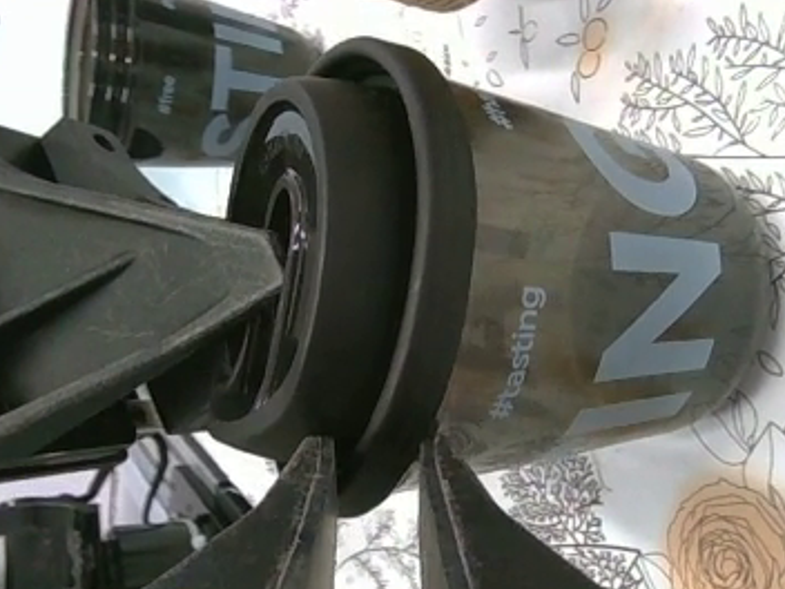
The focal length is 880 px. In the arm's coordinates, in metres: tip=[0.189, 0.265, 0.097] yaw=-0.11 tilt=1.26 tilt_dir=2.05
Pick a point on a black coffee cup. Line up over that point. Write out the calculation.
Black coffee cup: pixel (527, 282)
Where the gripper would land: (549, 451)
Gap right in the image ≈ 0.017 m, after correcting for the viewing angle (in raw pixels, the point is left of the landing spot)
Gap up in the image ≈ 0.030 m
Image right, in the arm's axes = (cos(yaw), sin(yaw)) = (cos(-0.11), sin(-0.11)) = (0.994, -0.110)
Image up, in the arm's axes = (-sin(yaw), cos(yaw)) = (0.110, 0.994)
Move = gap right × image right + gap up × image up = 0.017 × (0.994, -0.110) + 0.030 × (0.110, 0.994) = (0.020, 0.028) m
Target = tip + move = (0.189, 0.265) + (0.020, 0.028) = (0.209, 0.293) m
Distance to move = √(0.020² + 0.028²) = 0.034 m
Lined up to begin with (within 0.02 m)? 0.034 ≥ 0.02, so no
